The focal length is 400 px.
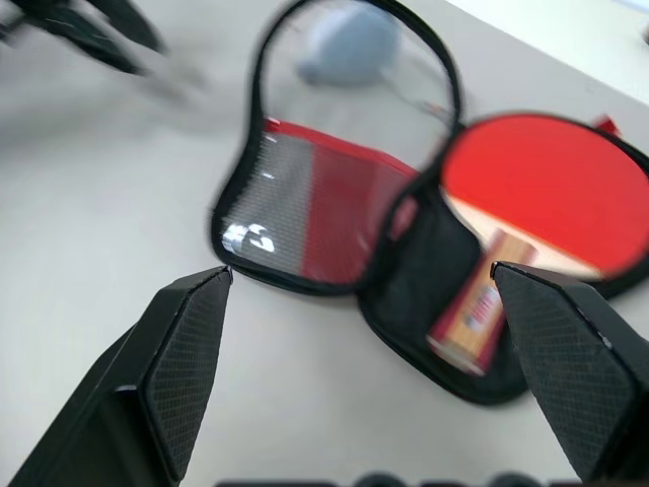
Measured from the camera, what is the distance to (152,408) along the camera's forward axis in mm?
61

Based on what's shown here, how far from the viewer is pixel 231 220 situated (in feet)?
0.89

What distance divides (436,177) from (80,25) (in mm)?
270

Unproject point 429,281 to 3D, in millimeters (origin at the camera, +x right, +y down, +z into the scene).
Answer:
(69, 24, 250)

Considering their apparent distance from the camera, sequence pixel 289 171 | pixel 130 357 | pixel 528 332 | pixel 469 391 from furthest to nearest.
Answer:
pixel 289 171
pixel 469 391
pixel 528 332
pixel 130 357

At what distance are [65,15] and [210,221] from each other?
0.555 feet

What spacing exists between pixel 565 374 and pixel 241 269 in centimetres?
20.6

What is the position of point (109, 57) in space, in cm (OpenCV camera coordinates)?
(-15.4, -13.6, 29.0)

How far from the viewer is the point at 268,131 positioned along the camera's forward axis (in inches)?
11.79

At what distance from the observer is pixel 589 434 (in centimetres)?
6.7

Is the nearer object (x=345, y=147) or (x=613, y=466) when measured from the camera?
(x=613, y=466)

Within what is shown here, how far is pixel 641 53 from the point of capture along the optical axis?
423 millimetres

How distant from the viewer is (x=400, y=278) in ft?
0.83

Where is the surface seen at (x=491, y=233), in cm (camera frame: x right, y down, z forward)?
(11.5, -0.6, 26.6)

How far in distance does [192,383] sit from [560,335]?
7.1 centimetres

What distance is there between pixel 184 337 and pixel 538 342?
2.84 inches

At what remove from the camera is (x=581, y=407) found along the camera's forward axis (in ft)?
0.23

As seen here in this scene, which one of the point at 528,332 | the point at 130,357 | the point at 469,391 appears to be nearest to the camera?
the point at 130,357

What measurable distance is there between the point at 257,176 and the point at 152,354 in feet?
0.77

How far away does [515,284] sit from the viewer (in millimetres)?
96

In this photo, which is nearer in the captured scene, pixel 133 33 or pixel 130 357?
pixel 130 357

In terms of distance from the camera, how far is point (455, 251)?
26.2 centimetres

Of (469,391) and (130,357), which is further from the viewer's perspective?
(469,391)
